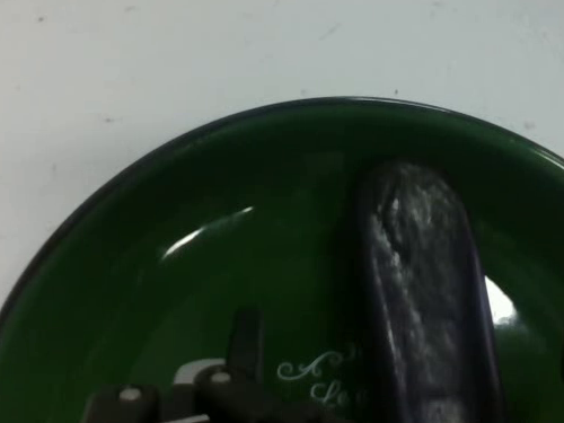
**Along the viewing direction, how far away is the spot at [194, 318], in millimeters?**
Roughly 238 mm from the viewpoint.

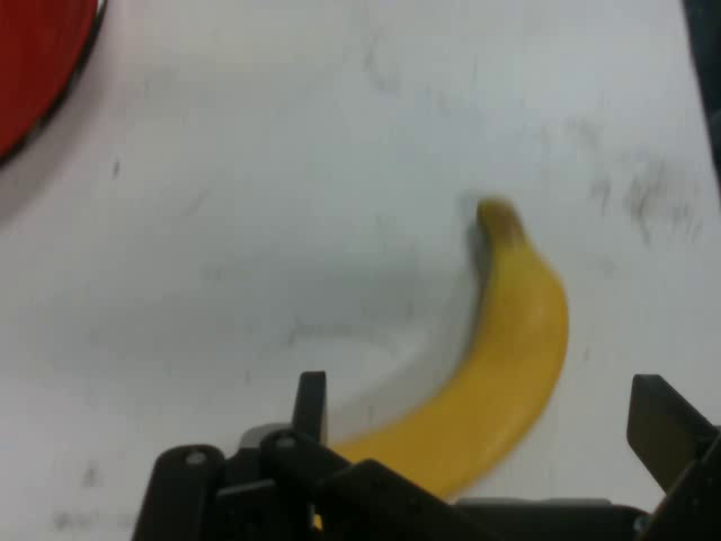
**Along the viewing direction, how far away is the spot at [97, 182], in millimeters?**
Roughly 335 mm from the viewpoint.

